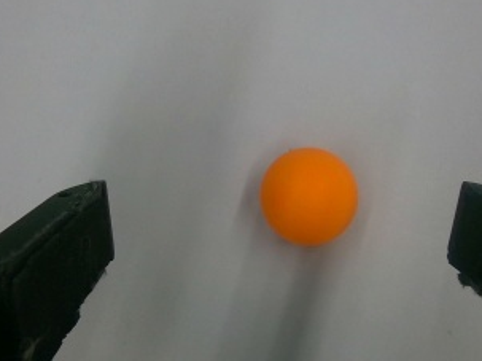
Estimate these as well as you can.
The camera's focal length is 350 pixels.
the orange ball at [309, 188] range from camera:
13.5 centimetres
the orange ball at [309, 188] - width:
3.9 centimetres
